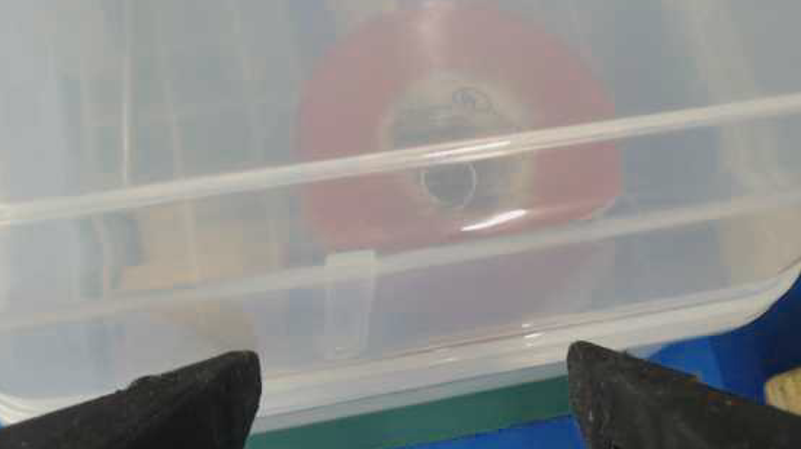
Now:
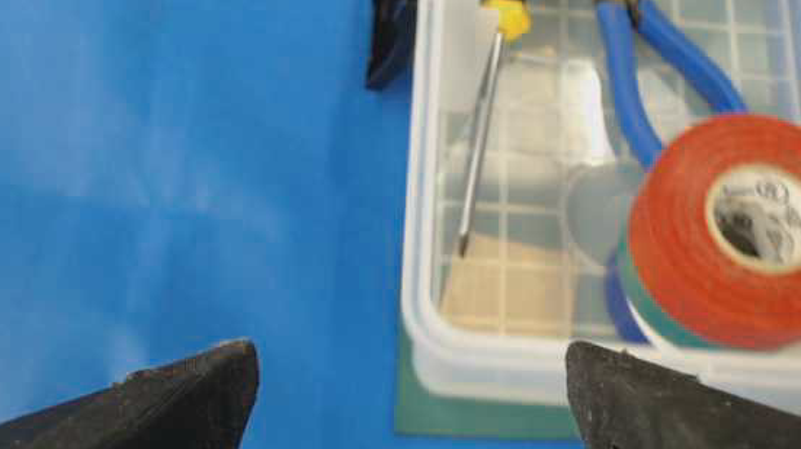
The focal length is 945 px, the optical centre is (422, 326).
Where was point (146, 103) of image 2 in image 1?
out of view
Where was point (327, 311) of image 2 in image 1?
hidden
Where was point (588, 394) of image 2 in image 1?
on the gripper
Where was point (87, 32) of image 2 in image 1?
out of view
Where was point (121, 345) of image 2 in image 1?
out of view
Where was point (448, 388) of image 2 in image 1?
out of view
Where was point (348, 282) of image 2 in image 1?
hidden
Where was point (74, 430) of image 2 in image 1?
on the gripper
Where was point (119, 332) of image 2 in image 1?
out of view
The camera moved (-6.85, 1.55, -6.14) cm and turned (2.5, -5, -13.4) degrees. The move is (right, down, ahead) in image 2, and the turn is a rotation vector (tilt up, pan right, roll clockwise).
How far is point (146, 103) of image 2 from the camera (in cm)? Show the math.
Same point in image 1: out of view, so can't triangulate
Estimated depth ≈ 38.3 cm
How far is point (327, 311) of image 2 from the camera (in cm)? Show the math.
Same point in image 1: hidden, so can't triangulate
Estimated depth ≈ 35.6 cm
